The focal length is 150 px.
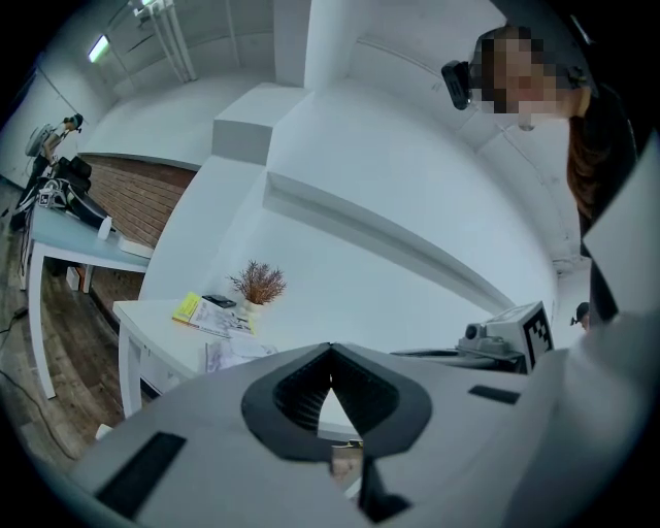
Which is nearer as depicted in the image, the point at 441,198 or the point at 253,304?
the point at 253,304

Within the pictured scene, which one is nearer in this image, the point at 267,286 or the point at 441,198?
the point at 267,286

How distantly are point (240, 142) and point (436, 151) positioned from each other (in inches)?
53.78

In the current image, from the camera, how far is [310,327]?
0.804 m

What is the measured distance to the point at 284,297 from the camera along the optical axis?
0.807 m

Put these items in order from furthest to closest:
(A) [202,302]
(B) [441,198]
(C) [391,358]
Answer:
1. (B) [441,198]
2. (A) [202,302]
3. (C) [391,358]

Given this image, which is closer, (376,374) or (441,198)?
(376,374)

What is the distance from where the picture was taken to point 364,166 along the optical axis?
0.797 metres

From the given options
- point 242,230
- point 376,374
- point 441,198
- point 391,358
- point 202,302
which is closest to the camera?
point 376,374

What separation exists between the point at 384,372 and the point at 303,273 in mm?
791

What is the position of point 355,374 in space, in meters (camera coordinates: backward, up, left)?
(-0.077, -0.062, -0.015)

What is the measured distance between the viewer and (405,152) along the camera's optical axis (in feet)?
2.806

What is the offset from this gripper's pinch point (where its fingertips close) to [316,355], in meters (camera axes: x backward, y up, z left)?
(0.018, -0.005, 0.016)

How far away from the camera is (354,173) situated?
78.3 cm

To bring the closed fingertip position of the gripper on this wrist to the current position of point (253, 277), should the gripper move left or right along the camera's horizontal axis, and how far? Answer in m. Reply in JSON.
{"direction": "left", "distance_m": 0.321}

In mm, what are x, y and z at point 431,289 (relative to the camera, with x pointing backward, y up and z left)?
(-930, -160, -688)

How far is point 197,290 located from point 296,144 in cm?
93.8

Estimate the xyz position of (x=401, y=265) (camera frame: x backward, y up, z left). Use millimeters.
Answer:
(-922, 0, -454)

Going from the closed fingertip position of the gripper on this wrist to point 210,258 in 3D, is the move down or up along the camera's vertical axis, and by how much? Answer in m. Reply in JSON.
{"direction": "up", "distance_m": 0.086}

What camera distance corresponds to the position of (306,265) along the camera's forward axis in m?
0.846

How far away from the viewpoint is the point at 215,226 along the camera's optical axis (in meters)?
0.627

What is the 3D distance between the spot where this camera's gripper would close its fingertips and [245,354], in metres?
0.243

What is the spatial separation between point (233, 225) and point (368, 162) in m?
0.816

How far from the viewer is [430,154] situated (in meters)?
0.892

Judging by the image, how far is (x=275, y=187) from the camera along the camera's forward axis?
860 mm

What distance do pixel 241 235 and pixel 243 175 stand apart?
31.8 centimetres

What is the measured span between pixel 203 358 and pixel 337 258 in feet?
2.436
